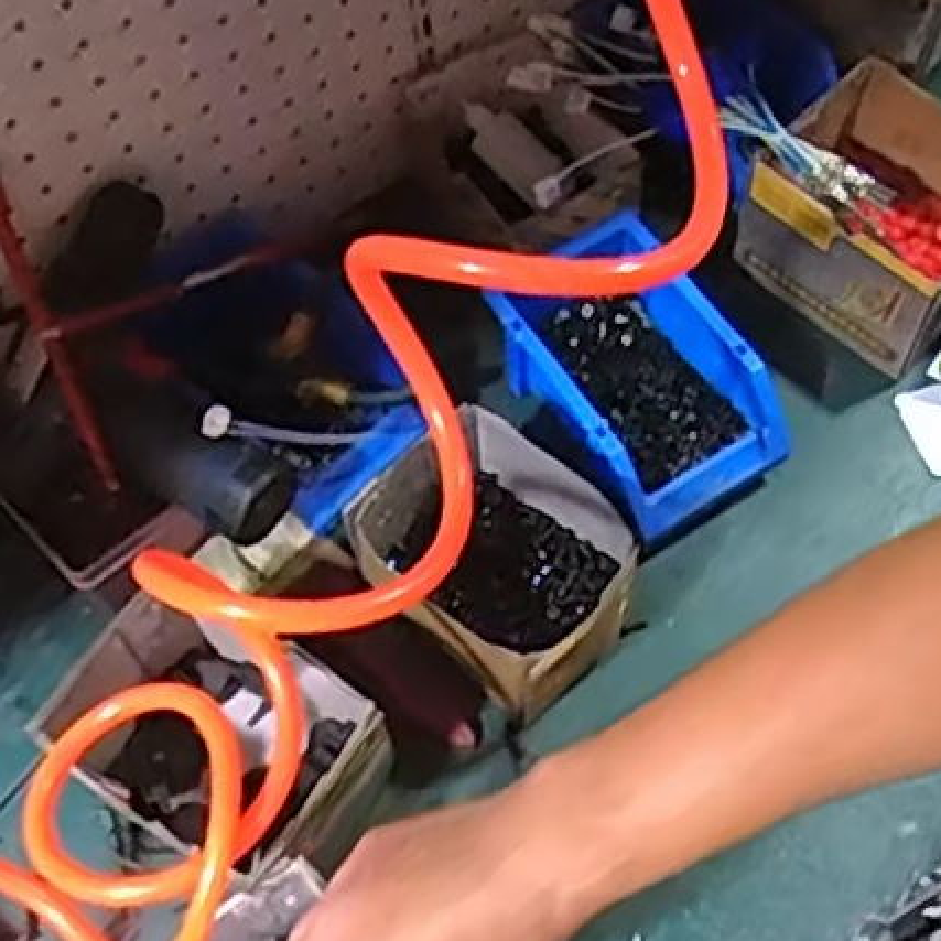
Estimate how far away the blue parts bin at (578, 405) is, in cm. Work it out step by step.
Endpoints: (562, 246), (761, 478)
True span ≈ 19.2 cm
Span in pixels = √((761 − 562)² + (478 − 246)²) = 306 px
Focal length ≈ 1230 px
Distance = focal length × true span ÷ span in pixels = 1230 × 19.2 ÷ 306 = 77.2 cm
